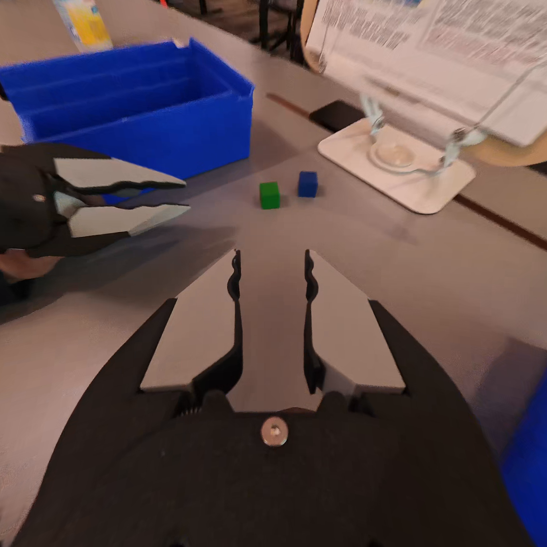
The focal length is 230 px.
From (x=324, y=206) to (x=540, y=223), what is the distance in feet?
1.01

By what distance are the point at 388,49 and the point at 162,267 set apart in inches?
13.57

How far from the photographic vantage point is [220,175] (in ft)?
1.19

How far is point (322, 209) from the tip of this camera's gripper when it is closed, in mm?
207

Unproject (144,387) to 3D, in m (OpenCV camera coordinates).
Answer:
(-0.035, 0.031, 0.062)

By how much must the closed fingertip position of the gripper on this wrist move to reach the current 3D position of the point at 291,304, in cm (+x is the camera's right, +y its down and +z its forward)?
(2.0, 4.9, 10.2)

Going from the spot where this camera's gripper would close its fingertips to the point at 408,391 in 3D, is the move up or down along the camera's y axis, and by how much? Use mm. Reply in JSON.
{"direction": "down", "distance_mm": 46}

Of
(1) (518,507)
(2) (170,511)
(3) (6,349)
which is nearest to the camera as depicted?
(2) (170,511)

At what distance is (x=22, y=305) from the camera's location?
246mm

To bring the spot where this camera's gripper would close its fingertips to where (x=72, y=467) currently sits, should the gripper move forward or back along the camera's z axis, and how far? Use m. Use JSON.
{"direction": "back", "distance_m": 0.105}

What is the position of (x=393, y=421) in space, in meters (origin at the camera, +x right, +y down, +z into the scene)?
(0.029, 0.036, 0.055)

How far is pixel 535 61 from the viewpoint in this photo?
0.584 ft

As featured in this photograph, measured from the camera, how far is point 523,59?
0.18 m

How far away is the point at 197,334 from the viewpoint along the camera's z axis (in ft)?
0.25

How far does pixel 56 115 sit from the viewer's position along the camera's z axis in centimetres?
36.3

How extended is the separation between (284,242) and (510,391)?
27.1 cm

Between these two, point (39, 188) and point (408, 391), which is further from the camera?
point (39, 188)

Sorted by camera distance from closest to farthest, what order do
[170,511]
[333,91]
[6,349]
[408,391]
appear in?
1. [170,511]
2. [408,391]
3. [6,349]
4. [333,91]

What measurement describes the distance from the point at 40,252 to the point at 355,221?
0.34m

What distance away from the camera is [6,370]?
0.21 meters

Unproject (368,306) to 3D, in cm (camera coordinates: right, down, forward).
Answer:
(3.7, 1.3, 9.0)

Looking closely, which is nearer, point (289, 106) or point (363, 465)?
point (363, 465)

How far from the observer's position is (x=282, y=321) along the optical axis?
0.802 ft

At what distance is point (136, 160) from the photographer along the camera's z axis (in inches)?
11.42

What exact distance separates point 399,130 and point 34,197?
54.1cm

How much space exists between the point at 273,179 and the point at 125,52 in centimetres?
30.0

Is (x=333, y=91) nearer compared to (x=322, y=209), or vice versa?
(x=322, y=209)
